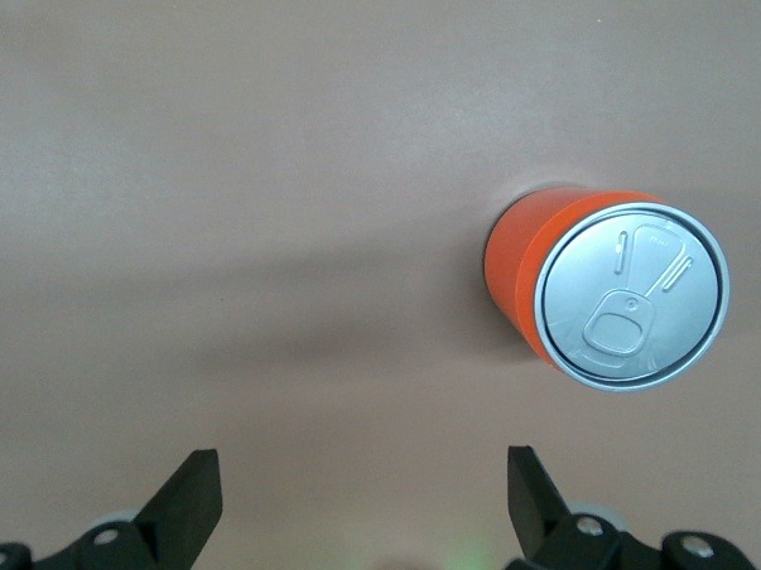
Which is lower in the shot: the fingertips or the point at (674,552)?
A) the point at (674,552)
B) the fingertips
A
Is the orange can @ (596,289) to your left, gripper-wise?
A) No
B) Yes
A
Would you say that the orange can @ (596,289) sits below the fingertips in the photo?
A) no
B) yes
A
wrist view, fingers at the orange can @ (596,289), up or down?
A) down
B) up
B
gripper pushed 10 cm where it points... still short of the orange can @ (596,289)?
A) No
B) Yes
B
